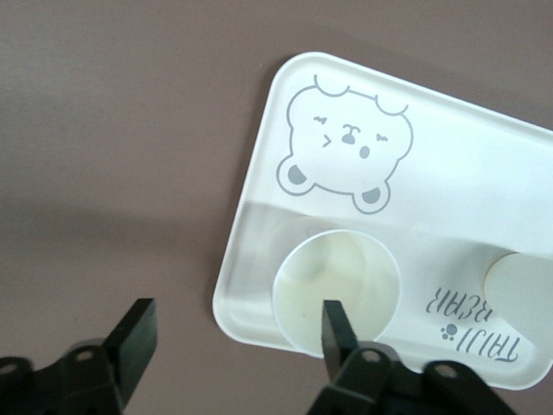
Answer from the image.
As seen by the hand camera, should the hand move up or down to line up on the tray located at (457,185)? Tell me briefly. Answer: Should be up.
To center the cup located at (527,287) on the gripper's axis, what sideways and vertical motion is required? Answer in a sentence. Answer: Move the gripper 20.8 centimetres to the right and 2.5 centimetres down.
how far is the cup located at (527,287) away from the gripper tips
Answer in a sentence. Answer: It measures 23.9 centimetres.
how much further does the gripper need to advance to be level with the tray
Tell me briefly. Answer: 14.7 centimetres from the fingertips.
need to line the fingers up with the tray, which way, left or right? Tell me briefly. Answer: From what I can see, right.
